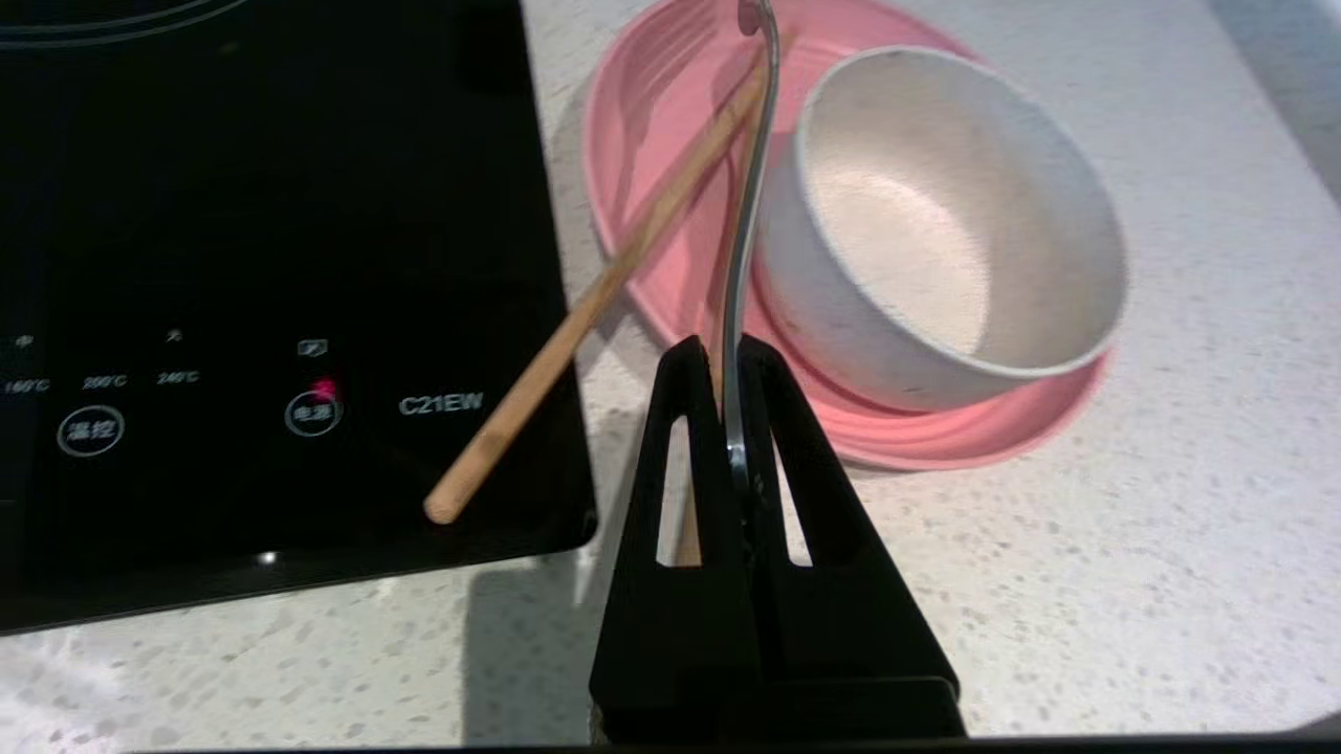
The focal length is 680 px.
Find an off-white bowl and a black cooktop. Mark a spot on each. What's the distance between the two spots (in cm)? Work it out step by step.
Off-white bowl: at (943, 254), depth ≈ 24.7 cm
Black cooktop: at (281, 291), depth ≈ 19.4 cm
Gap across the image ≈ 21.3 cm
Depth gap = 24.7 − 19.4 = 5.3 cm
Distance = √(gap across the image² + depth gap²) = √(21.3² + 5.3²) = 21.9 cm
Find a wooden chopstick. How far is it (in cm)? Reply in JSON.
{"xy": [458, 485], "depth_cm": 15.1}
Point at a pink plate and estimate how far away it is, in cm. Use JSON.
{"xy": [677, 61], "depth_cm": 24.7}
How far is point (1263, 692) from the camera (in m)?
0.228
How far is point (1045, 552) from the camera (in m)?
0.229
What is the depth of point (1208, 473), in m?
0.258
